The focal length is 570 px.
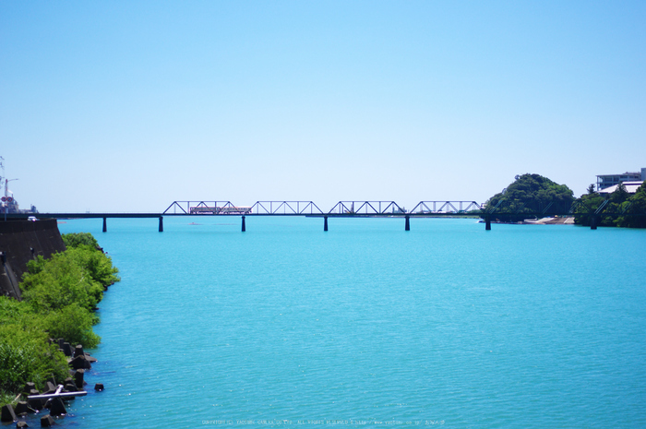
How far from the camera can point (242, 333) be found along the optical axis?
1341 inches

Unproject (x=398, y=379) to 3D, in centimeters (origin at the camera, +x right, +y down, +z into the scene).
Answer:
(325, 713, 2458)

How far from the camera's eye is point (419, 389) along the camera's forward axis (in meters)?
23.2

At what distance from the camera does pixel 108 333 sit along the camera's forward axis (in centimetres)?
3319

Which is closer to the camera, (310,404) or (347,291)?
(310,404)

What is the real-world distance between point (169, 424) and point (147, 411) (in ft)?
4.88

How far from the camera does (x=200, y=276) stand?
6769 centimetres

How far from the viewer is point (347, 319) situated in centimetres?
3850

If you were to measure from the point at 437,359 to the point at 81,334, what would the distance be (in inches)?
683

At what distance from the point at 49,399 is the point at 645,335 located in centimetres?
3153

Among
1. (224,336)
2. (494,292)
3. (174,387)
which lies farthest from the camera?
(494,292)

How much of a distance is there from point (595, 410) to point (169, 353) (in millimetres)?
19348

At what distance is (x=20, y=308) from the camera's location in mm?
25297

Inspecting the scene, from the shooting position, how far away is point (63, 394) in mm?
19516

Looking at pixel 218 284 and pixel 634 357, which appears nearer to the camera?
pixel 634 357

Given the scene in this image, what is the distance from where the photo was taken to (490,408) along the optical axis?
21141 mm

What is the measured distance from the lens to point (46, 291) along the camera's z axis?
100 ft

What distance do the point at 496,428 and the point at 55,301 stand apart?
22978 millimetres

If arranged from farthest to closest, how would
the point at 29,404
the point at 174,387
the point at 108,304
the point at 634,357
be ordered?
1. the point at 108,304
2. the point at 634,357
3. the point at 174,387
4. the point at 29,404

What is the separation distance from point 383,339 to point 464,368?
6.58 m

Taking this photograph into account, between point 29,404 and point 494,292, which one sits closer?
point 29,404

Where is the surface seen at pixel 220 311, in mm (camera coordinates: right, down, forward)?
(-7622, 7178, 42156)

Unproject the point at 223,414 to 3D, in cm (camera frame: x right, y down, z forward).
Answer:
(-355, 716, 2036)
